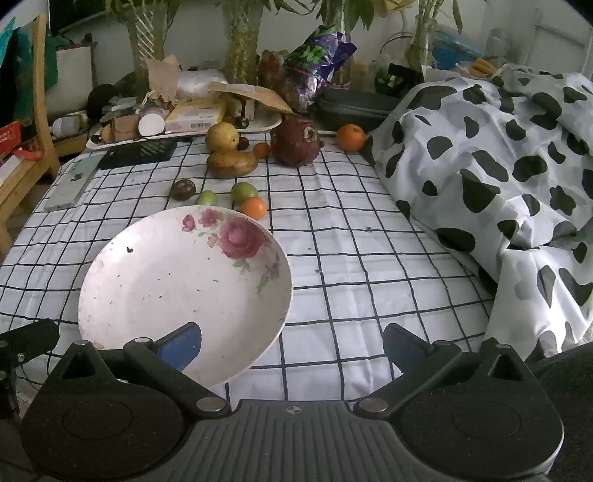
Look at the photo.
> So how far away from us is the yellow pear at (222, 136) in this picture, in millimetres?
Maybe 390 mm.
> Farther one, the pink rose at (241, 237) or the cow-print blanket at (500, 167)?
The cow-print blanket, I'd say.
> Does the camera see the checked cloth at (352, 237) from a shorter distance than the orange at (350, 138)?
yes
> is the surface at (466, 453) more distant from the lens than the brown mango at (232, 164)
no
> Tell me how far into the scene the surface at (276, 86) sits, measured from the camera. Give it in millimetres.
Approximately 517 mm.
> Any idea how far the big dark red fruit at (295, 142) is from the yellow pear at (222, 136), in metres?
I'd say 0.118 m.
